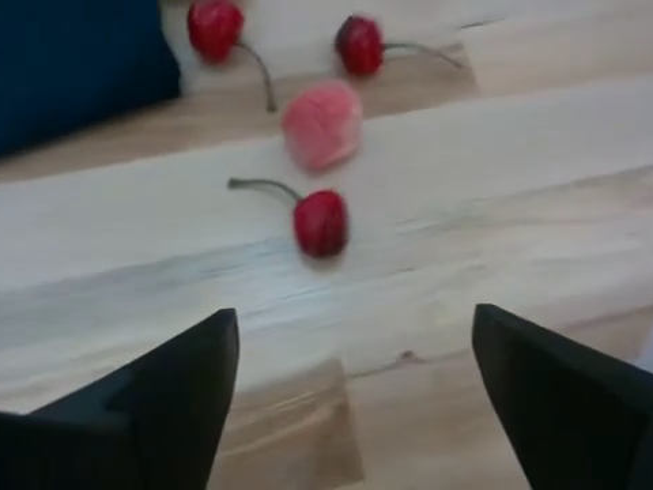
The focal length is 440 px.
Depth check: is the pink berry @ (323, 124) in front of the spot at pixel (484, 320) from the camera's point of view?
no
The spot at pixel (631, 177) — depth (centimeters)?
Maybe 18.1 centimeters.
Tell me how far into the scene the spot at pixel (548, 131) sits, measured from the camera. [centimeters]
Somewhere near 18.6 centimeters.
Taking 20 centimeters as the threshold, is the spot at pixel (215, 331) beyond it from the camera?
no
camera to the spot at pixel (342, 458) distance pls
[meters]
Roughly 0.143 meters.
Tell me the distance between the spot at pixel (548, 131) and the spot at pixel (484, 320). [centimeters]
roughly 12.0 centimeters
